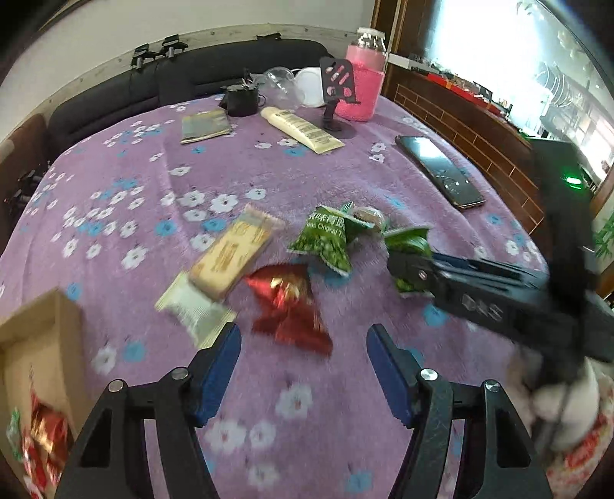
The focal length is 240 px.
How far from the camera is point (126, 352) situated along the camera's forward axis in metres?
0.131

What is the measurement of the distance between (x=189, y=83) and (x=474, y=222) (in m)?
1.347

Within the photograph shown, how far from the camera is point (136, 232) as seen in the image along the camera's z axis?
18.9 centimetres

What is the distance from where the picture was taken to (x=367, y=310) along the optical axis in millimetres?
172

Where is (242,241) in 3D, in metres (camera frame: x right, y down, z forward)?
(-0.049, -0.019, 0.184)

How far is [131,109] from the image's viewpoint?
0.790 m

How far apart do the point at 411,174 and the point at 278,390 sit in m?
0.293

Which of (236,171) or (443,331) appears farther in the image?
(236,171)

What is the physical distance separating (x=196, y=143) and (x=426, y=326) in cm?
36.4

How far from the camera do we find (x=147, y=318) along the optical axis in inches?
5.85

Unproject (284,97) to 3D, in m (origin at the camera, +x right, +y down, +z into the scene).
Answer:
(-0.035, -0.307, 0.352)

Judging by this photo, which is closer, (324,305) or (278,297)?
(278,297)

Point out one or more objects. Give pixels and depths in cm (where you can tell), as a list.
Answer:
- flat pouch (205, 125): 31.2 cm
- white packet (192, 307): 14.2 cm
- purple flowered cloth (307, 184): 24.4 cm
- cream tube (299, 129): 28.9 cm
- cardboard box (42, 346)
- red packet (288, 307): 13.6 cm

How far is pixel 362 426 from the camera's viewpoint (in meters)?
0.124

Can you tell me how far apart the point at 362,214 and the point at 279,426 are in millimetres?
180

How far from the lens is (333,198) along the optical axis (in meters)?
0.234

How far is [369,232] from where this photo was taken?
18.8 centimetres
